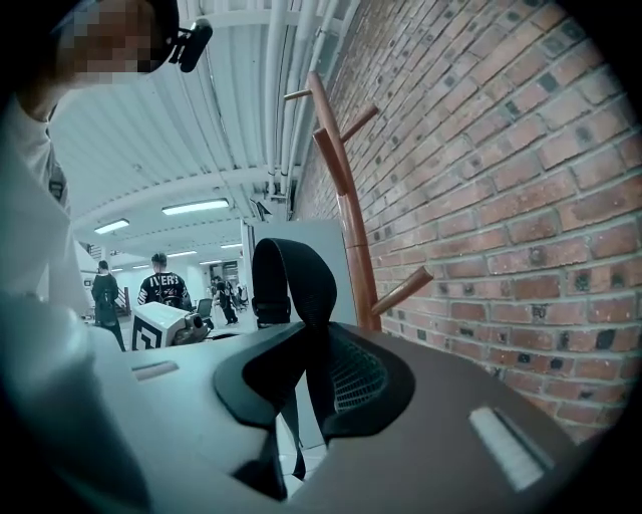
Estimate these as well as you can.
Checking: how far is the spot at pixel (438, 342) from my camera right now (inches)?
Around 15.2in.
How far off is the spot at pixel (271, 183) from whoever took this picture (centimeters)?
Around 207.6cm.
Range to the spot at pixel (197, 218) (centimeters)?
Around 308.9cm.
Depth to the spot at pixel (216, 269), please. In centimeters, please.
Around 354.8cm.
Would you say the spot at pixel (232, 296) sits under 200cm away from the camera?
No.
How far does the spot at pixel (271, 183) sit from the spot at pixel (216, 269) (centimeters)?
Around 292.9cm.
